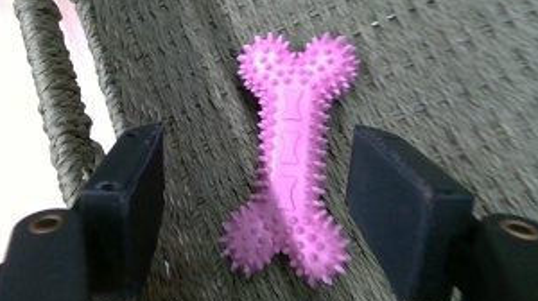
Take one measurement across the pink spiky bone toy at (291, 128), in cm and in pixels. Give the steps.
Actual size ≈ 9.4 cm
Edge pixels: (285, 255), (295, 53)
Size in pixels = √((295 − 285)² + (255 − 53)²) = 202 px
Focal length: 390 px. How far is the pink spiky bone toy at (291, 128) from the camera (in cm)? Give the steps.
Distance from the camera = focal length × actual size ÷ size in pixels = 390 × 9.4 ÷ 202 = 18.1 cm
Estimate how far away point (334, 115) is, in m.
0.205
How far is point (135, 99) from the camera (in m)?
0.184
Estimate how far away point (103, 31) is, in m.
0.178
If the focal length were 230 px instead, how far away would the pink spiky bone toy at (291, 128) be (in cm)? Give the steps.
Distance from the camera = focal length × actual size ÷ size in pixels = 230 × 9.4 ÷ 202 = 10.7 cm
